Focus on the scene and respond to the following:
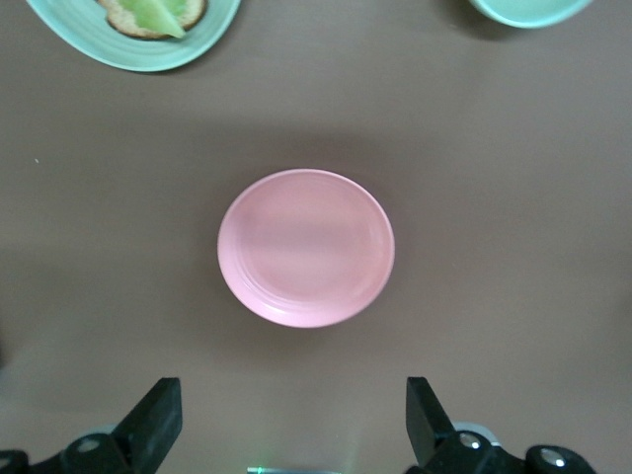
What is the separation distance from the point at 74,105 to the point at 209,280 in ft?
0.770

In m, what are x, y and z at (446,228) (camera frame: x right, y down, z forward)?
(0.152, -0.015, 0.454)

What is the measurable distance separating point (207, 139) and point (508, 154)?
326mm

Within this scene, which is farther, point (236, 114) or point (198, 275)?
point (198, 275)

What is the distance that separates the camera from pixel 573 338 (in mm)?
533

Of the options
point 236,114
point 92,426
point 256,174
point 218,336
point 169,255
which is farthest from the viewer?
point 92,426

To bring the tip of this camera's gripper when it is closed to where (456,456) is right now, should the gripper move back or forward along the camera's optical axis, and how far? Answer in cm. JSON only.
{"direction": "back", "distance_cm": 6.7}

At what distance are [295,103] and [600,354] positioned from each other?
549 mm

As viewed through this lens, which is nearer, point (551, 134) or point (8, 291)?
point (551, 134)

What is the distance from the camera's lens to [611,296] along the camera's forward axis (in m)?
0.505

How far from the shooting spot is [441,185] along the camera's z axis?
431 millimetres

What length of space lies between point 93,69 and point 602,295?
657mm

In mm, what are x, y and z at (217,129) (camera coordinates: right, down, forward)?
(-105, -116, 397)

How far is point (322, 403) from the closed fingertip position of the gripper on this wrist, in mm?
438

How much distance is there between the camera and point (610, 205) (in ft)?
1.476

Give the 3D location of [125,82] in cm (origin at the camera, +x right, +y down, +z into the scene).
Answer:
(-19.1, -15.7, 37.4)

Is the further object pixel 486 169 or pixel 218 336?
pixel 218 336

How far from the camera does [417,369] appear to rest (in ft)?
1.787

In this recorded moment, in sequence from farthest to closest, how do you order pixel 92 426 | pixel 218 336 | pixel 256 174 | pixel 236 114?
pixel 92 426 → pixel 218 336 → pixel 256 174 → pixel 236 114

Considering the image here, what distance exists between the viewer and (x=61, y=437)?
0.574 m

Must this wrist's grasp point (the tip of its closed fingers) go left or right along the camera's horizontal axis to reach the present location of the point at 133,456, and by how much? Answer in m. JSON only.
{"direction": "left", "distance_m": 0.045}

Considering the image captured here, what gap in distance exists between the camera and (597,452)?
637 millimetres

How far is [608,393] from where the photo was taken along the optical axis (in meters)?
0.580

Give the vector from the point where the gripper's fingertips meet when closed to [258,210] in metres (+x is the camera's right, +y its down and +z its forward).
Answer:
(-0.058, -0.096, 0.266)

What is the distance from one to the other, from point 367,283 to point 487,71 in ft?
0.858

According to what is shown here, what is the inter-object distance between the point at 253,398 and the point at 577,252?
0.478m

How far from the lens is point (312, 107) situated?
0.391 metres
